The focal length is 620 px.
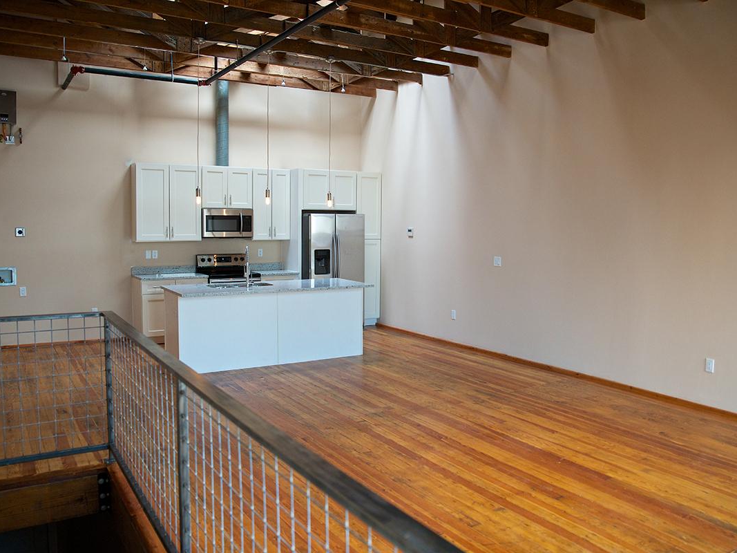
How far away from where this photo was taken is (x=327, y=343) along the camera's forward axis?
6.98 meters

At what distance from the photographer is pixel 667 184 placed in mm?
5396

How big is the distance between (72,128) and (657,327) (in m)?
7.04

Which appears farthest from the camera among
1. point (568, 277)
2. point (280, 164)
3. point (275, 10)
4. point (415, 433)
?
point (280, 164)

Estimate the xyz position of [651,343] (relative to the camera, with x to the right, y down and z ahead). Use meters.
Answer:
(2.54, 0.61, 5.57)

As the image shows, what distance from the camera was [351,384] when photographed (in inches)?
231

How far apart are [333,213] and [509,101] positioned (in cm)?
305

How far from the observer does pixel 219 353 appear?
6.37m

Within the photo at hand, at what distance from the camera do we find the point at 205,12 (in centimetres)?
549

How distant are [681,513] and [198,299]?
4.54 metres

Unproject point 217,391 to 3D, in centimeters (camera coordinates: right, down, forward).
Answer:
(-48, 37, 200)

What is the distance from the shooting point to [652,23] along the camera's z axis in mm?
5445

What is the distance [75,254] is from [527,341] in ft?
18.5

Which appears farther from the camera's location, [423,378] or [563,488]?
[423,378]

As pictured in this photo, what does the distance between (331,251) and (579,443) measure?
5068 millimetres

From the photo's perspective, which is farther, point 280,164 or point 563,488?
point 280,164

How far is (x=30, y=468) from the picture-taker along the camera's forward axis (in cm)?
387

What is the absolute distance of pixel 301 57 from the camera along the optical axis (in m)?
7.55

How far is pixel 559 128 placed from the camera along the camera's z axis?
20.9ft

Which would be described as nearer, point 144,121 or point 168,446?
point 168,446

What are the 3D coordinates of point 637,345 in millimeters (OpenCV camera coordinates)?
(2470, 630, 5680)

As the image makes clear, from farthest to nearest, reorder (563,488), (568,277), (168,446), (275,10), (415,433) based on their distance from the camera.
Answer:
(568,277) → (275,10) → (415,433) → (563,488) → (168,446)

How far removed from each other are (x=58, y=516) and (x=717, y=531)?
374cm
